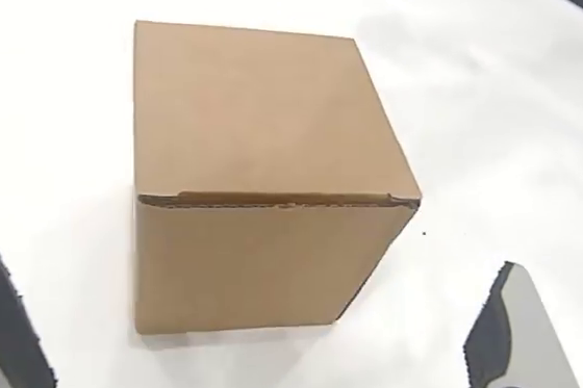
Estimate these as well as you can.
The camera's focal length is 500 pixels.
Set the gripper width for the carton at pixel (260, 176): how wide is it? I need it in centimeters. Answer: About 8cm.
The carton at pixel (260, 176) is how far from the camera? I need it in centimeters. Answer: It's about 14cm away.
